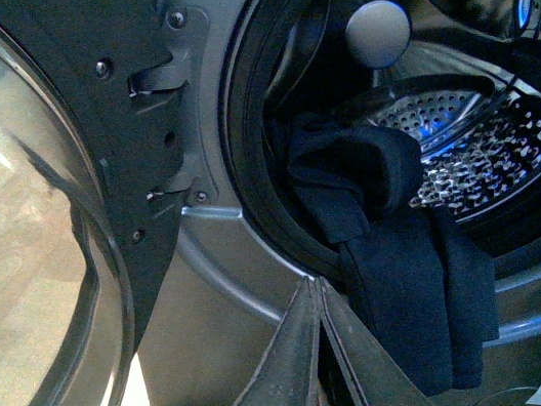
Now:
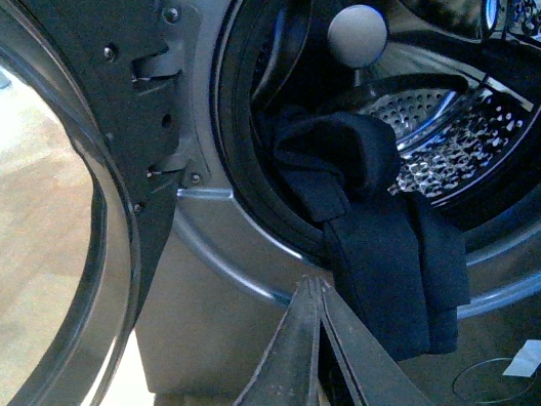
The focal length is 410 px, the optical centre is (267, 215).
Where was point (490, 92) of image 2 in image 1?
[518, 95]
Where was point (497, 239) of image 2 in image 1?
[529, 265]
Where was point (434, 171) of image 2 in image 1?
[456, 179]
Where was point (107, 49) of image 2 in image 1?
[100, 64]
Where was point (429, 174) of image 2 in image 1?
[450, 183]
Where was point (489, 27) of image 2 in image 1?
[520, 25]
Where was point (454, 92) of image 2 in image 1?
[479, 95]
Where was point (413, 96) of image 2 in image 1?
[434, 98]
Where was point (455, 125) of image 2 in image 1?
[479, 130]
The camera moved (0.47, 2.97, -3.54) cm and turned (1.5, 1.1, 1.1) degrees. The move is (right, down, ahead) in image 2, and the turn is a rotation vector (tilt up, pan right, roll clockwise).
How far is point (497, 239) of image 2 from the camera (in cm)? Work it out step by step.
Same point in image 1: (529, 265)
Lens distortion: small
Without the rotation = (529, 265) rotated by (-1.5, -1.1, -1.1) degrees = (520, 270)
Parallax in y = 270 − 239 = 31 px
Pixels from centre = 270 − 215 = 55 px
Depth = (focal length × move down − pixels from centre × move ahead) ÷ parallax = (410 × 2.97 − 55 × (-3.54)) ÷ 31 = (1217.7 − (-194.7)) ÷ 31 = 1412.4 ÷ 31 = 45.6 cm
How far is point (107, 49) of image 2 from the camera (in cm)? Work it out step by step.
Same point in image 1: (100, 64)
Lens distortion: small
Without the rotation = (100, 64) rotated by (-1.5, -1.1, -1.1) degrees = (90, 78)
Parallax in y = 78 − 49 = 29 px
Pixels from centre = 78 − 215 = -137 px
Depth = (focal length × move down − pixels from centre × move ahead) ÷ parallax = (410 × 2.97 − (-137) × (-3.54)) ÷ 29 = (1217.7 − 484.98) ÷ 29 = 732.72 ÷ 29 = 25.3 cm
